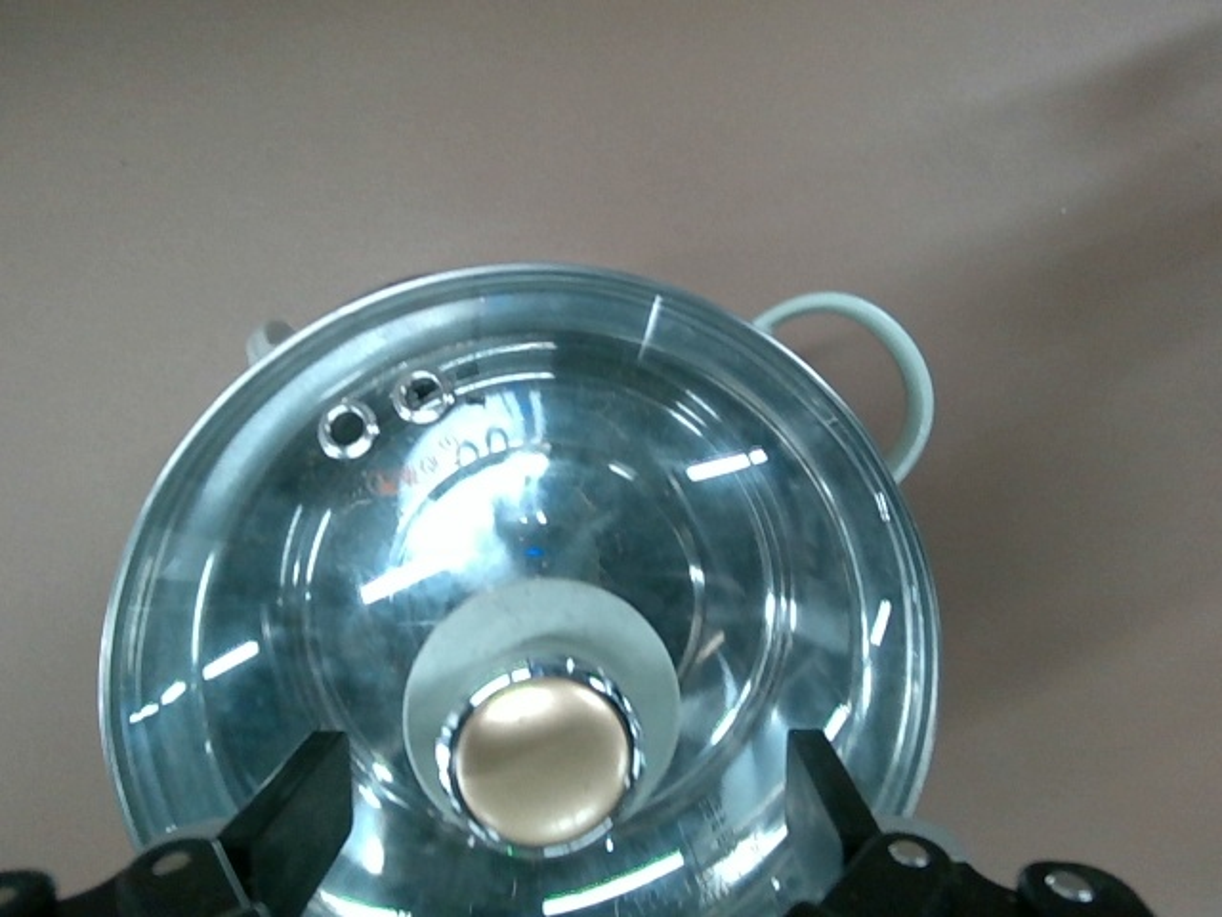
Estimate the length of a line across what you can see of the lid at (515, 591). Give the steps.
Actual span ≈ 23.0 cm
Edges: (115, 591), (930, 591)
Span in pixels = 930 − 115 = 815 px
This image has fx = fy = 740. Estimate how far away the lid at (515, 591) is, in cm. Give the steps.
Depth = focal length × actual span ÷ span in pixels = 740 × 23.0 ÷ 815 = 20.9 cm
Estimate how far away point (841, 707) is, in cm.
22.3
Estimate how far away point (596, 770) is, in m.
0.16
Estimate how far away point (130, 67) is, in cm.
32.3
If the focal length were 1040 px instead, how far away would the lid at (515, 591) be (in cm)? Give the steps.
Depth = focal length × actual span ÷ span in pixels = 1040 × 23.0 ÷ 815 = 29.3 cm
